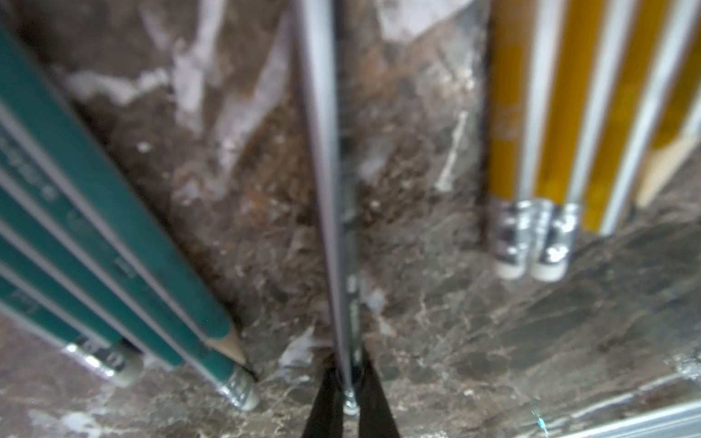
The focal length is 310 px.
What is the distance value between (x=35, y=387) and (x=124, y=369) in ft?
0.120

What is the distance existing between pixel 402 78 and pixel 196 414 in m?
0.114

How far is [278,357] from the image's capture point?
7.9 cm

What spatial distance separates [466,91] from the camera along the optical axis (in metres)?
0.044

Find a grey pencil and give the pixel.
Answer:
[318,126]

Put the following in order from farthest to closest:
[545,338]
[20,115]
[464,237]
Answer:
[545,338], [464,237], [20,115]

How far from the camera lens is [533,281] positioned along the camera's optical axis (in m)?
0.071

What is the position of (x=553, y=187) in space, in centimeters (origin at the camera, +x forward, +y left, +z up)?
(5.1, -3.3, 0.5)

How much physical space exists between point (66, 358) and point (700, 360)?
189mm

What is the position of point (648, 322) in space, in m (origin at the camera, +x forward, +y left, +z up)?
(0.086, -0.083, -0.027)

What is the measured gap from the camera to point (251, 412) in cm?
10.1

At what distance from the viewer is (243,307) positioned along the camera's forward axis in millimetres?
65

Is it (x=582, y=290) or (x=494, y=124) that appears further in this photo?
(x=582, y=290)

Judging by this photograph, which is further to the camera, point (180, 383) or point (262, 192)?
point (180, 383)

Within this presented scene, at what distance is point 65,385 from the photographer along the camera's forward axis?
0.086 meters

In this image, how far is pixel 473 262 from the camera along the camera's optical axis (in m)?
0.066

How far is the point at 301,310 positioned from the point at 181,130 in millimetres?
40

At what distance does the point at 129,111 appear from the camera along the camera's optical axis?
42 millimetres
